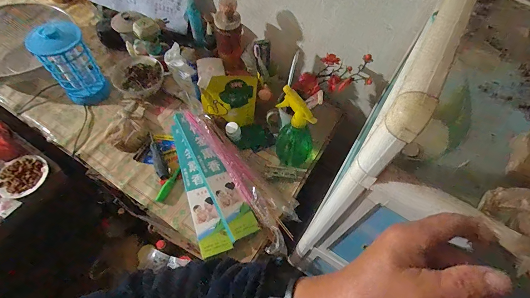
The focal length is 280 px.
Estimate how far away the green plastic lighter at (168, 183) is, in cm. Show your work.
Edges: (179, 167), (158, 202)
Physical span ≈ 9.3 cm
Apparent span = √((179 − 158)² + (202 − 167)²) = 41 px
Distance = focal length × physical span / apparent span = 280 × 9.3 / 41 = 63.5 cm
